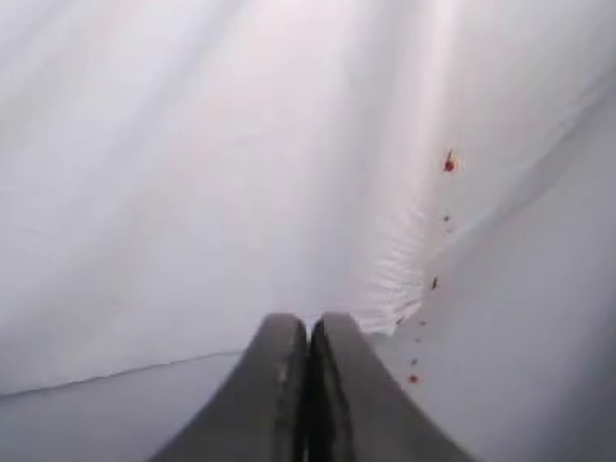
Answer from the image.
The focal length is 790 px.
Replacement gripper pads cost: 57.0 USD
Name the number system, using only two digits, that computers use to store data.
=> Binary
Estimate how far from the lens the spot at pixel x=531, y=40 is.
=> 83.2 cm
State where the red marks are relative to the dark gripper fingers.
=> The red marks are above and to the right of the gripper fingers.
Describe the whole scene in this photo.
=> A pale white sheet, which looks like cloth, hangs over a greyish surface behind it. A few small red marks run down the right side, and two dark gripper fingers reach up from the bottom edge. The picture is soft and a little blurry.
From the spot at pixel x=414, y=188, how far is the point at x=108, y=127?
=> 34.4 cm
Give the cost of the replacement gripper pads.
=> The replacement gripper pads cost 57.0 USD.
